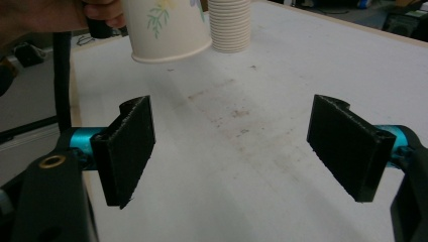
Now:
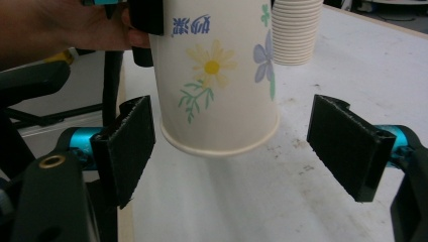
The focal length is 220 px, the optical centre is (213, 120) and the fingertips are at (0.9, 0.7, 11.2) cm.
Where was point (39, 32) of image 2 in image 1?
out of view
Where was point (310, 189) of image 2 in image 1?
[245, 146]
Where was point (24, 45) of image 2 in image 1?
out of view
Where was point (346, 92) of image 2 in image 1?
[277, 69]
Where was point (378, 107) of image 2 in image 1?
[301, 78]
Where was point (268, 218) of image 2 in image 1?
[211, 173]
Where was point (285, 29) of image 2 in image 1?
[221, 20]
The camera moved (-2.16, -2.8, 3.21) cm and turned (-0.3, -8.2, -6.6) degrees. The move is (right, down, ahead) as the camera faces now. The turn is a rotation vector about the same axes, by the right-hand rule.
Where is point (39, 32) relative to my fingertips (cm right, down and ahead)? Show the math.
Same point in image 1: out of view, so can't triangulate
Estimated depth ≈ 20.0 cm
Right of the camera ≈ -16.0 cm
Down from the camera ≈ -8.1 cm
From the fingertips = (right, down, depth) - fingertips = (-16.0, -8.1, 20.0) - (0.9, 0.7, 11.2) = (-16.9, -8.8, 8.8) cm
Would closing now pinch that exact spot? no
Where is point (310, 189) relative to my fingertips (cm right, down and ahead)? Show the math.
Same point in image 1: (245, 146)
Lens distortion: small
With the camera's turn undone = (245, 146) rotated by (0.3, 8.2, 6.6) degrees = (275, 151)
Shift in y = 151 - 189 = -38 px
Pixels from centre = 151 - 120 = 31 px
Depth = (focal length * move down - pixels from centre * move ahead) / shift = (220 * (-2.8) - 31 * 3.21) / (-38) = (-616 - 99.51) / (-38) = -715.51 / (-38) = 18.8 cm
Right of the camera = (x - centre x) * depth / focal length = (310 - 213) * 18.8 / 220 = 8.3 cm
Down from the camera = (y - centre y) * depth / focal length = (189 - 120) * 18.8 / 220 = 5.9 cm
From the fingertips = (right, down, depth) - fingertips = (8.3, 5.9, 18.8) - (0.9, 0.7, 11.2) = (7.4, 5.2, 7.6) cm
Would closing now pinch that exact spot? no
